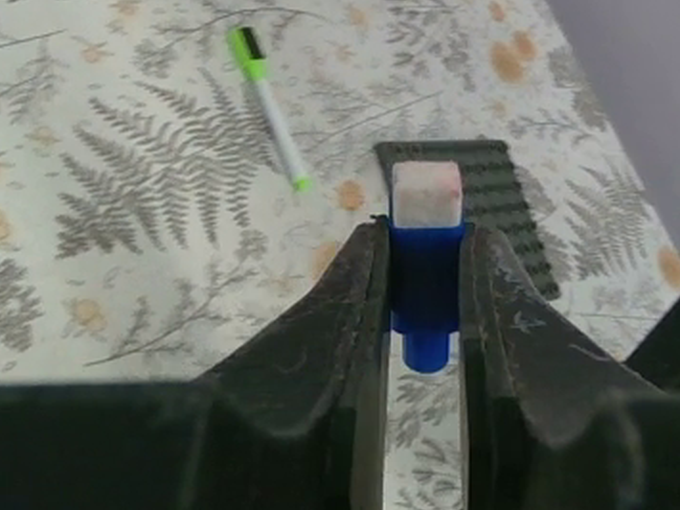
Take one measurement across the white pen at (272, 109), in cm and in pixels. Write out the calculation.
True size ≈ 10.7 cm
Edges: (237, 28), (306, 188)
Apparent size = √((306 − 237)² + (188 − 28)²) = 174 px
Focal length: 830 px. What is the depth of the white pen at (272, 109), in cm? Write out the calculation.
Distance from the camera = focal length × true size ÷ apparent size = 830 × 10.7 ÷ 174 = 51.0 cm
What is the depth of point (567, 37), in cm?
83.8
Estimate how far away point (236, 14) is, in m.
0.520
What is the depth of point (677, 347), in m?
0.219
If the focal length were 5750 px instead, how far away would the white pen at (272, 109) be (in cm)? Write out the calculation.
Distance from the camera = focal length × true size ÷ apparent size = 5750 × 10.7 ÷ 174 = 353.6 cm
